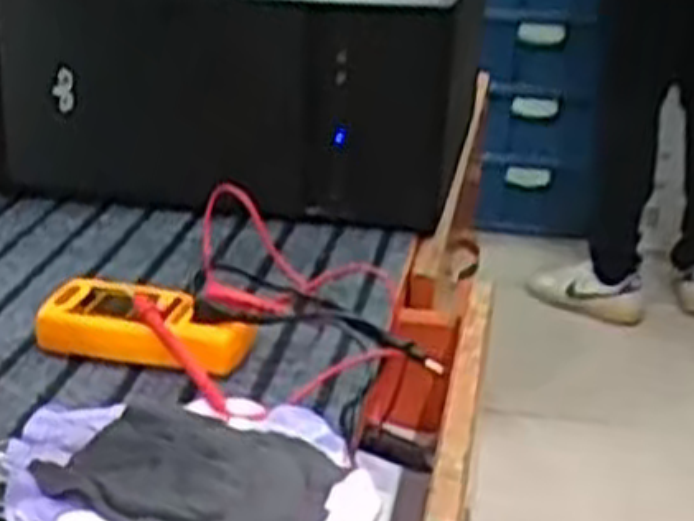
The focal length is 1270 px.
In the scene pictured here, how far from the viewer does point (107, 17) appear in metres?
1.007

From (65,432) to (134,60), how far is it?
46.1 cm

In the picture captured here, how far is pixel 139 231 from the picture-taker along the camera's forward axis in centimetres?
93.1

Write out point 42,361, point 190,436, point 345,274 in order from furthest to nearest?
point 345,274 > point 42,361 > point 190,436

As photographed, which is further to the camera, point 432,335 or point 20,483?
point 432,335

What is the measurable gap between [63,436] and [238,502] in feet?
0.326

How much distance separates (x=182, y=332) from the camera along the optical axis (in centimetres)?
70.3

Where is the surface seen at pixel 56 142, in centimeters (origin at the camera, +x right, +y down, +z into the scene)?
(-23.2, -9.4, 101.8)

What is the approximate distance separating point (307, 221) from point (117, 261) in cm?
15.8

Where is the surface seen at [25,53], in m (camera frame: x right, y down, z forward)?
(-0.250, -0.160, 0.993)

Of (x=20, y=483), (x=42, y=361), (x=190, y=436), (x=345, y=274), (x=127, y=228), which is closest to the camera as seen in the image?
(x=20, y=483)

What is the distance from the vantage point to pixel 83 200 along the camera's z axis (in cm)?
103.1

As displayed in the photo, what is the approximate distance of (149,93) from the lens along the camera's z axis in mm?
1010

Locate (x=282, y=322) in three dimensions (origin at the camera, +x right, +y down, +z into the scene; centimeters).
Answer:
(-3.7, 3.6, 73.2)

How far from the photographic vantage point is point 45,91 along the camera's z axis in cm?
100.0

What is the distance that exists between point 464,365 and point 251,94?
0.341 metres

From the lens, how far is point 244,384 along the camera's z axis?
704 millimetres

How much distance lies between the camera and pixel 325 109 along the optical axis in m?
0.988

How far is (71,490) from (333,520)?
0.115m

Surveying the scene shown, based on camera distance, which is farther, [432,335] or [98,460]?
[432,335]

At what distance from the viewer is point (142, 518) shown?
0.531m

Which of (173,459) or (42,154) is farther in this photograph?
(42,154)

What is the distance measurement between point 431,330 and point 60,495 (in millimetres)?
365
